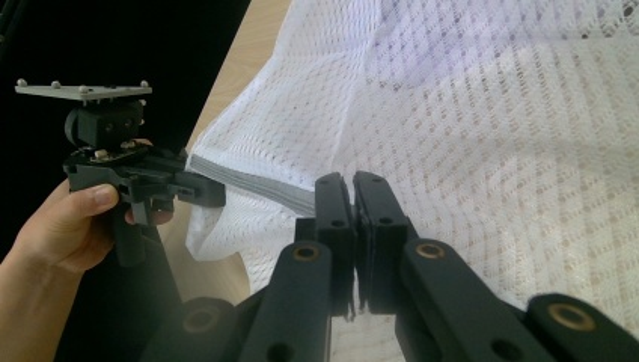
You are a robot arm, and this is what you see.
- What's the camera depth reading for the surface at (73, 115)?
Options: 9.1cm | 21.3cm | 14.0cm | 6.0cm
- 21.3cm
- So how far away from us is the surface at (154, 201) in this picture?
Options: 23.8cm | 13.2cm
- 23.8cm
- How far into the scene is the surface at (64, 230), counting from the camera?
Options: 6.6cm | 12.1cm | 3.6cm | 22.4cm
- 22.4cm
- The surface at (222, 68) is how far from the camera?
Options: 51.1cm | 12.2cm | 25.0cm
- 51.1cm
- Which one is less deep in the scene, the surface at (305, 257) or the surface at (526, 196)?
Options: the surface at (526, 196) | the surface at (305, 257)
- the surface at (305, 257)
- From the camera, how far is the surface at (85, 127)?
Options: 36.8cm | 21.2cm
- 21.2cm
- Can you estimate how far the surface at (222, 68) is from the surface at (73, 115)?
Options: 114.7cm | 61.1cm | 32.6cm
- 32.6cm
